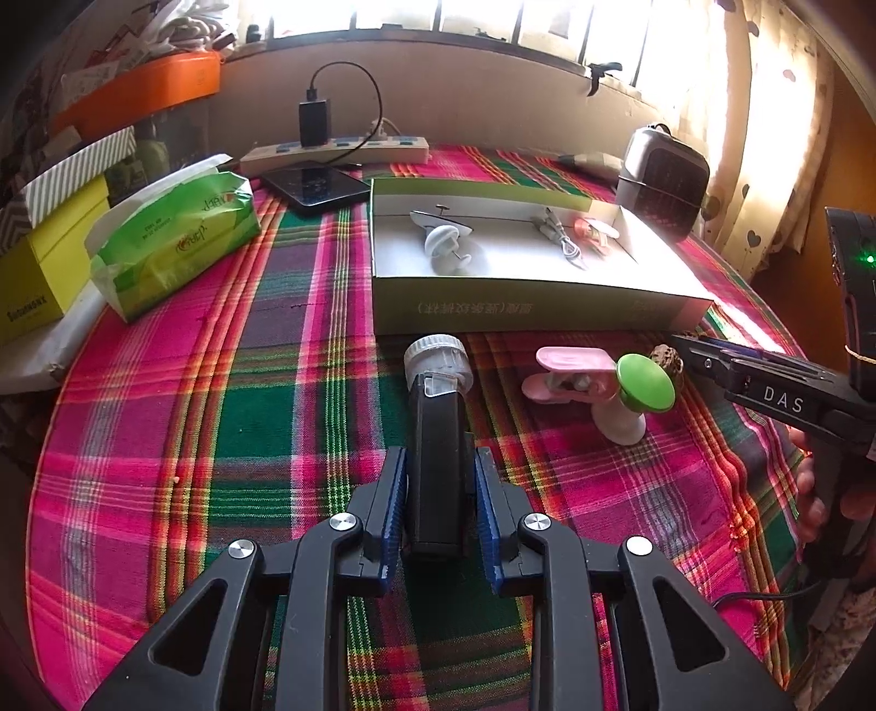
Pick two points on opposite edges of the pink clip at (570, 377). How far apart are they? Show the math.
Real size ≈ 2.5 cm
Opposite edges: (570, 347), (570, 401)
Size in the image = 401 - 347 = 54 px
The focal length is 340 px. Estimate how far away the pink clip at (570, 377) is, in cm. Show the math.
Depth = focal length * real size / size in the image = 340 * 2.5 / 54 = 15.7 cm
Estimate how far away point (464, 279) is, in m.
0.150
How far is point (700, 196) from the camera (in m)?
0.272
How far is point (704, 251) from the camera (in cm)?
36.7
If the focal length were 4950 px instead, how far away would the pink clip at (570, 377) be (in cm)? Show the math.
Depth = focal length * real size / size in the image = 4950 * 2.5 / 54 = 229.2 cm
